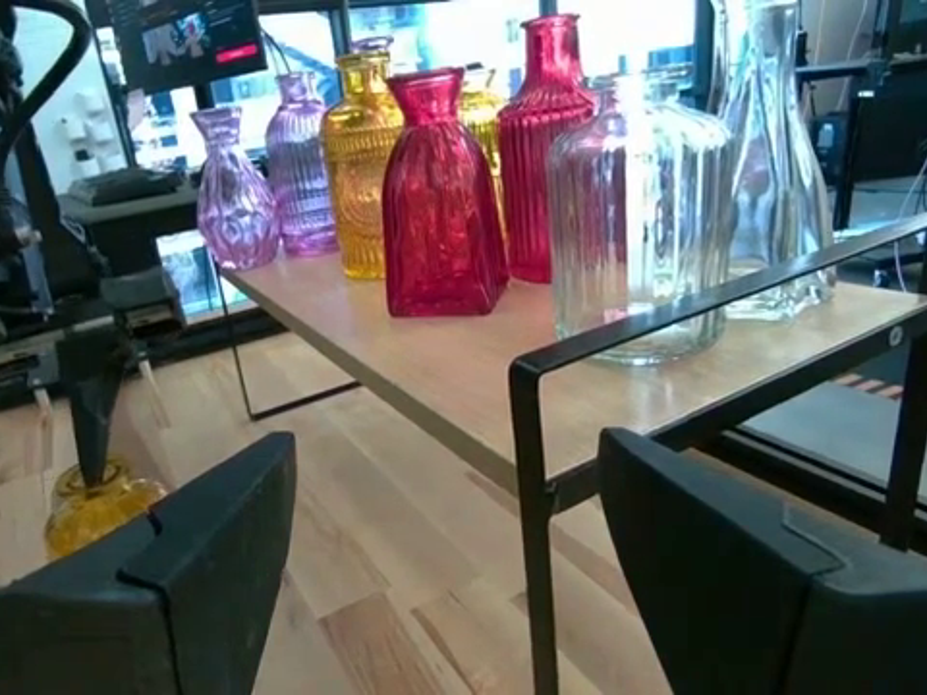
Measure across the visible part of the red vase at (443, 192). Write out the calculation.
Actual size ≈ 5.2 cm
Endpoints: (383, 196), (493, 189)
Apparent size = √((493 − 383)² + (196 − 189)²) = 110 px
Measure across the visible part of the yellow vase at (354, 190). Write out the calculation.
Actual size ≈ 12.7 cm
Endpoints: (344, 270), (372, 52)
Apparent size = √((372 − 344)² + (270 − 52)²) = 220 px
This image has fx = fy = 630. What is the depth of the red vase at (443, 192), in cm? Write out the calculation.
Depth = focal length × actual size ÷ apparent size = 630 × 5.2 ÷ 110 = 29.8 cm
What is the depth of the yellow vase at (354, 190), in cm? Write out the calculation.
Depth = focal length × actual size ÷ apparent size = 630 × 12.7 ÷ 220 = 36.4 cm
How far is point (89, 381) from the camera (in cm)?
30.2
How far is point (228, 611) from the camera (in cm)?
7.5
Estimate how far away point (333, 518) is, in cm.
41.0
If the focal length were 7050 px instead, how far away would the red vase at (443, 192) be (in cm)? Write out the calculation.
Depth = focal length × actual size ÷ apparent size = 7050 × 5.2 ÷ 110 = 333.3 cm
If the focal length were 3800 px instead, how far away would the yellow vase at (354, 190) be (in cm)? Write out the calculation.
Depth = focal length × actual size ÷ apparent size = 3800 × 12.7 ÷ 220 = 219.4 cm
